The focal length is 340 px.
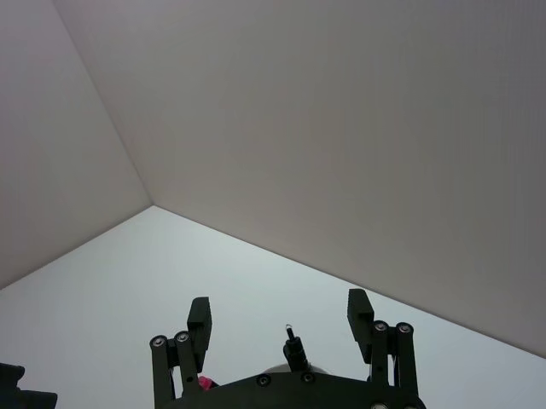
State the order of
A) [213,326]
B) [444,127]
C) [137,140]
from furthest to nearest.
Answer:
1. [137,140]
2. [213,326]
3. [444,127]

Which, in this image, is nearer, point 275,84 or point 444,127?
point 444,127

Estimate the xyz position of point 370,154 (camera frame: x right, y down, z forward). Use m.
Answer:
(0.103, -0.052, 0.346)

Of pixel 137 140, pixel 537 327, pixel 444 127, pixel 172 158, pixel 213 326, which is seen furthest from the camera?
pixel 137 140

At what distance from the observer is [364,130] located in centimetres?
33.5

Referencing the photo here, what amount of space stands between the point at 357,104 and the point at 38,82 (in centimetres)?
64.6

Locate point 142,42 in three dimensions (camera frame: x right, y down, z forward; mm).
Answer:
(-200, -254, 519)

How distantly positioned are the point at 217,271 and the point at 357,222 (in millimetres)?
272

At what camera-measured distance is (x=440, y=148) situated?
0.949ft

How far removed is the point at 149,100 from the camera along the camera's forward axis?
604mm

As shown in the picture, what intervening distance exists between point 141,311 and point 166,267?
0.099 meters

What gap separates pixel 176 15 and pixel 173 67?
8.1 cm

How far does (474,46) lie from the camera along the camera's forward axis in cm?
23.2

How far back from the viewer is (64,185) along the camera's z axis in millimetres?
725

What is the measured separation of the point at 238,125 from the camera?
1.549ft

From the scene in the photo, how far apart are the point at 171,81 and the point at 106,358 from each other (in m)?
0.424

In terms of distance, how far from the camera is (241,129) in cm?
47.4

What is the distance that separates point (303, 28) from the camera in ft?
1.055

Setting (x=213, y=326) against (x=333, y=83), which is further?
(x=213, y=326)

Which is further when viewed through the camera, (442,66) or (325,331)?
(325,331)

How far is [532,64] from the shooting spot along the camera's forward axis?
0.707 ft

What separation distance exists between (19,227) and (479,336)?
820mm

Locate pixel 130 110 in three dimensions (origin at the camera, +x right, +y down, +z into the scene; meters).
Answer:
(-0.286, -0.193, 0.680)
